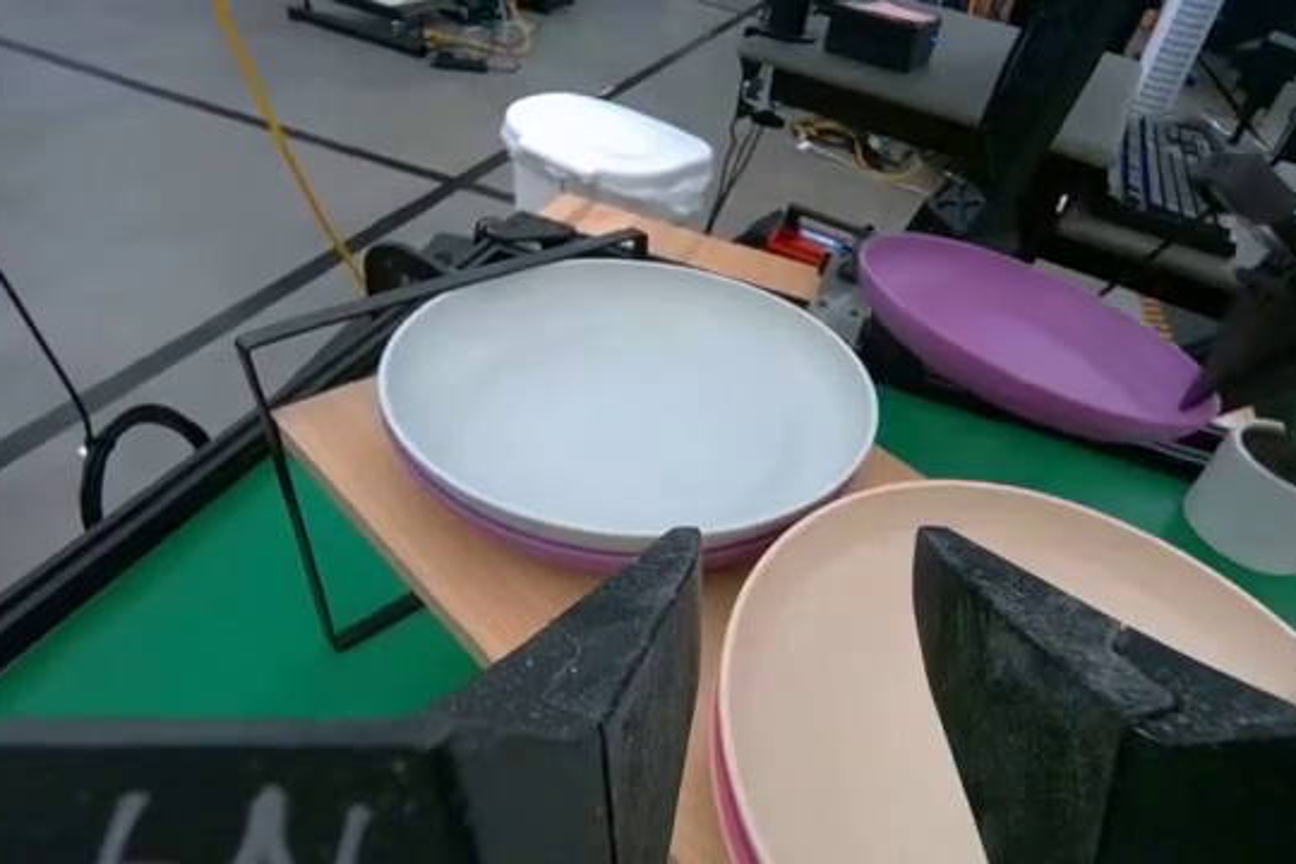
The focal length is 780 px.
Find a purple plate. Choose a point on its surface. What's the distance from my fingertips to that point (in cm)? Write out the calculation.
Where the fingertips would meet: pixel (815, 575), depth ≈ 11.0 cm
Purple plate: pixel (1021, 337), depth ≈ 45.3 cm
Forward = object depth − fingertip depth = 45.3 − 11.0 = 34.3 cm
Right of the fingertips ≈ 15.2 cm
Down from the fingertips ≈ -7.8 cm
Total distance = √(forward² + right² + down²) = √(34.3² + 15.2² + (-7.8)²) = 38.3 cm
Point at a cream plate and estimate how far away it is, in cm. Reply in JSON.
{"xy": [836, 752], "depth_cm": 23.5}
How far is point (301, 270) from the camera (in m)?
2.185
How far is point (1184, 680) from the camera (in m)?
0.063
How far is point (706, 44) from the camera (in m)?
4.359
